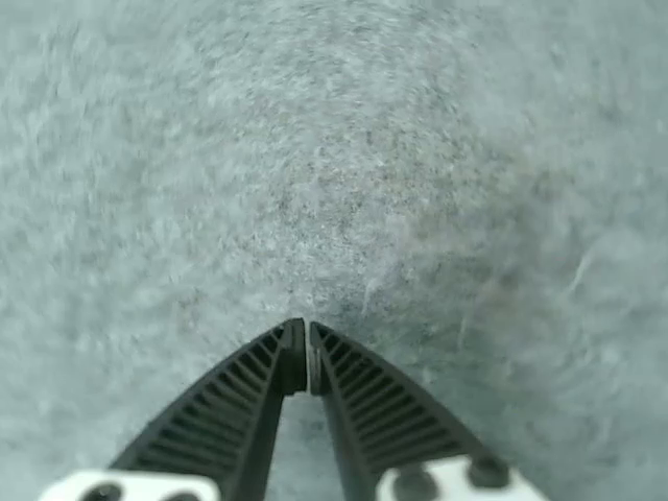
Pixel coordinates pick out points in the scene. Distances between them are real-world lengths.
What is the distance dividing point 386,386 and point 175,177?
5.33 inches

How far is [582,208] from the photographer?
0.183 m

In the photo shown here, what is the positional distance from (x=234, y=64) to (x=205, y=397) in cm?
17.1

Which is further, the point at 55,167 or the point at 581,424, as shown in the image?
the point at 55,167

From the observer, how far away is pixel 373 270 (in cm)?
17.8

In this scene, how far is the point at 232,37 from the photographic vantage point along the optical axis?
0.227 meters

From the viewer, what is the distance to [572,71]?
0.681 feet

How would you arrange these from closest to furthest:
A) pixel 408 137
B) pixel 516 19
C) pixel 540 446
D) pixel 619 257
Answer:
pixel 540 446 < pixel 619 257 < pixel 408 137 < pixel 516 19

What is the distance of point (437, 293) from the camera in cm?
17.3

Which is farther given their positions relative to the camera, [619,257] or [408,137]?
[408,137]

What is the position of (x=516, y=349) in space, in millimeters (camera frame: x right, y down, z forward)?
(64, 34, 165)

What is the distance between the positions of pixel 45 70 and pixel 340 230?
0.166m

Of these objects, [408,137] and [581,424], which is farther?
[408,137]

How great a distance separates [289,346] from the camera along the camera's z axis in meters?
0.120

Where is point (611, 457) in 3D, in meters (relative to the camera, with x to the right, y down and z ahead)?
(0.089, 0.066, 0.150)

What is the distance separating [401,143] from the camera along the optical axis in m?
0.198

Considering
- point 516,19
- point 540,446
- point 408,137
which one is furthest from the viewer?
point 516,19

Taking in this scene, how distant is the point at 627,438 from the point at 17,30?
32.0cm

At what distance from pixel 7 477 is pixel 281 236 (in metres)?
0.123

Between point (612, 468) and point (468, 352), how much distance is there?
0.182 ft

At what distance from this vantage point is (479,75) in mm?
210

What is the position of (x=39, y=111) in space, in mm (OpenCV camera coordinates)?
(-134, -64, 216)

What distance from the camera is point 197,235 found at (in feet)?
0.613
